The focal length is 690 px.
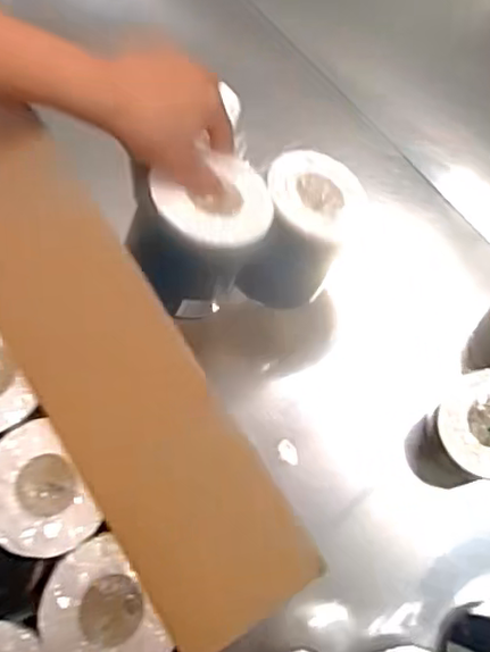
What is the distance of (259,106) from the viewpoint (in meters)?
0.84

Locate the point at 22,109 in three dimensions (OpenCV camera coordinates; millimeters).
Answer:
(-139, -138, 442)

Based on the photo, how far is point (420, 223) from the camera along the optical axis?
2.596ft

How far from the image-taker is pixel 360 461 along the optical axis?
814 millimetres

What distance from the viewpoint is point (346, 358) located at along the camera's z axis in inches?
33.10

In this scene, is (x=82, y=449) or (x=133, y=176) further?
(x=133, y=176)

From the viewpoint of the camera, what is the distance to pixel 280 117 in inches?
32.74

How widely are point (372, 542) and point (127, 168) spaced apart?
1.583ft

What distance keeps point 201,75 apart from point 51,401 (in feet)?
0.80

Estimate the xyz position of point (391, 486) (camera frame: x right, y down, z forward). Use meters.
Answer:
(0.169, 0.179, 0.796)

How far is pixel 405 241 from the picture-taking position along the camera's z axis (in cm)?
80.4

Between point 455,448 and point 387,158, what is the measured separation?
36.4 centimetres

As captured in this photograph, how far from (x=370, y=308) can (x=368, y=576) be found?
0.30m

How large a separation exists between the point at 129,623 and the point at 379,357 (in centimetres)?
43.3

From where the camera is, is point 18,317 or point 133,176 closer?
point 18,317

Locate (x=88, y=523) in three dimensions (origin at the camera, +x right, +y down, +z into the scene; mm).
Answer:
(-106, 134, 518)

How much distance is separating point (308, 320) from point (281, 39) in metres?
0.37

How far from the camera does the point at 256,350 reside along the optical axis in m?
0.80

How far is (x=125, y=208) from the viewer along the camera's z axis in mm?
563

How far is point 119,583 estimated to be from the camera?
1.663ft
